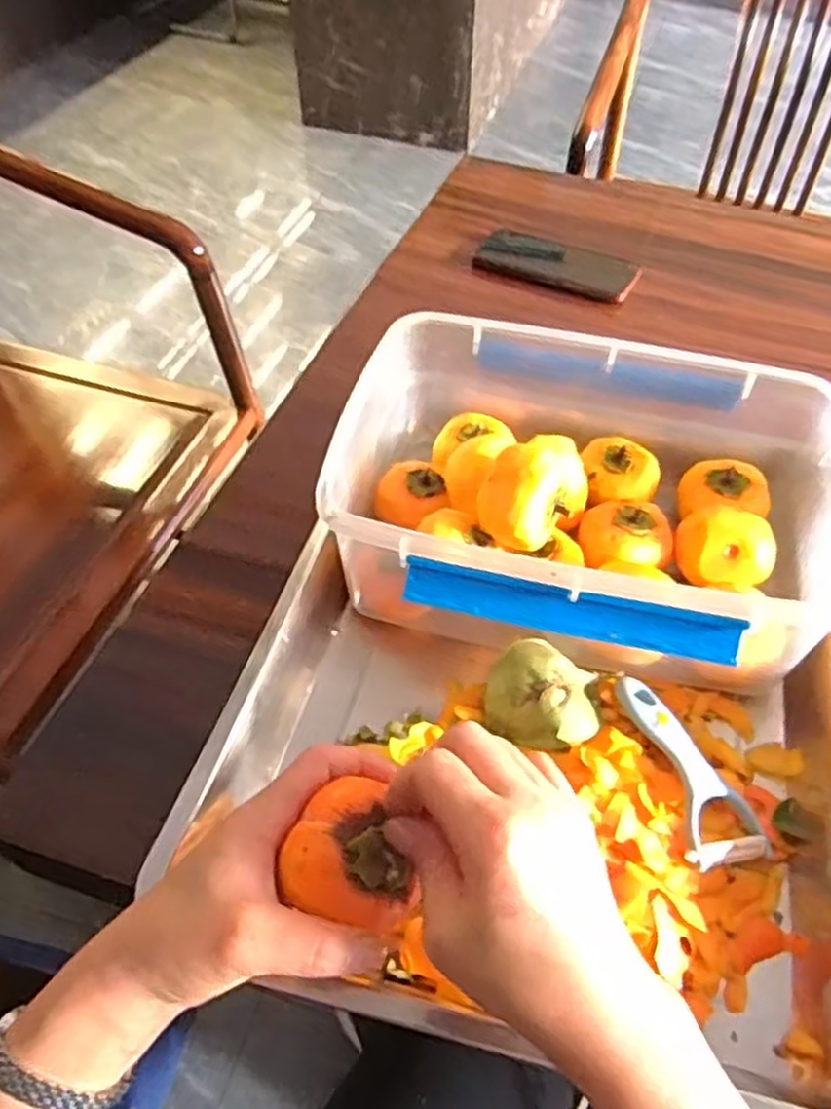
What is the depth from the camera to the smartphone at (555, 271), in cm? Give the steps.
Edges: (479, 246), (632, 286)
True size across the view ~ 16.6 cm
Apparent size = sqrt((632 - 479)**2 + (286 - 246)**2) = 158 px
Focal length ~ 750 px
Depth = focal length * true size / apparent size = 750 * 16.6 / 158 = 78.8 cm
